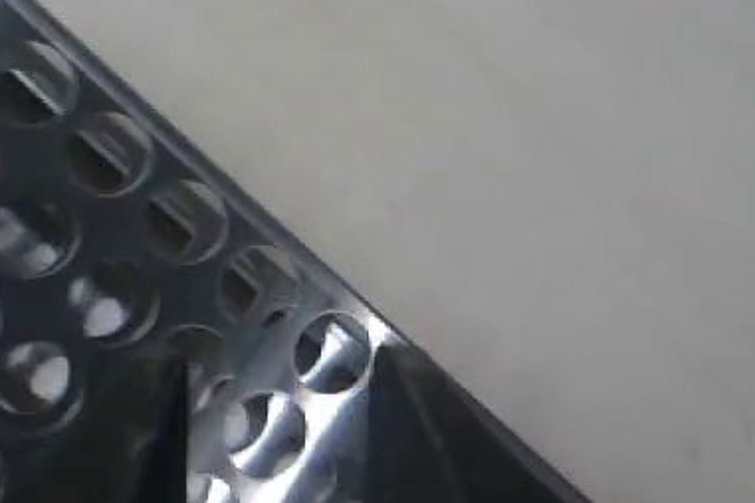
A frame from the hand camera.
(1) How far sideways must you move the gripper to be aligned with the rack @ (34,161) in cm?
Solution: 5.8cm left
(2) Give the depth of the rack @ (34,161) relative to the camera. Report lengths in cm.
Solution: 23.1cm
